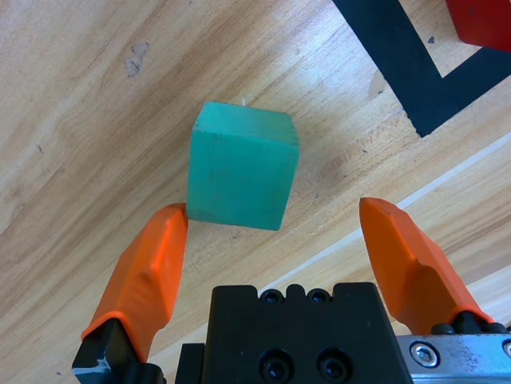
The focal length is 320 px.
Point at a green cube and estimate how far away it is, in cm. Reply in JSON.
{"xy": [241, 166], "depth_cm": 11.9}
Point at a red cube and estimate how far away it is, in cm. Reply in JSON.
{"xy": [483, 19], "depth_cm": 11.4}
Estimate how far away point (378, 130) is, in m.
0.155
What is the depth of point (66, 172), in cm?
16.6
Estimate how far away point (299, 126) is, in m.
0.154
